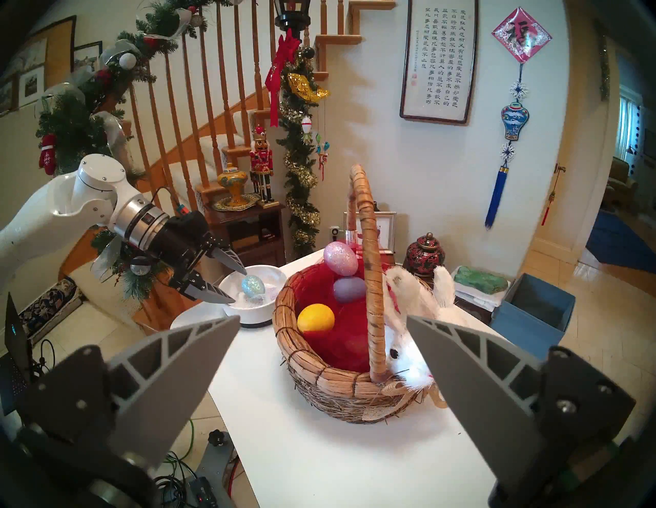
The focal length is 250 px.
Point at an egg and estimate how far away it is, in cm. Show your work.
Position in the image: (315, 318)
Edges: (297, 319), (334, 316)
Span in the image = sqrt((334 - 297)^2 + (319 - 316)^2) = 37 px
Real span ≈ 4.4 cm
Depth = focal length * real span / span in the image = 250 * 4.4 / 37 = 29.7 cm
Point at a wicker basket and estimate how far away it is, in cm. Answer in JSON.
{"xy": [358, 397], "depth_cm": 22.6}
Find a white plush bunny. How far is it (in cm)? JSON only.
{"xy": [399, 366], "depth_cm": 20.4}
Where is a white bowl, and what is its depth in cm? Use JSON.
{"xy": [251, 313], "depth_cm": 42.1}
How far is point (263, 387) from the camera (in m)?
0.35
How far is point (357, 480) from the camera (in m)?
0.24
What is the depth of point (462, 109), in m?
1.15
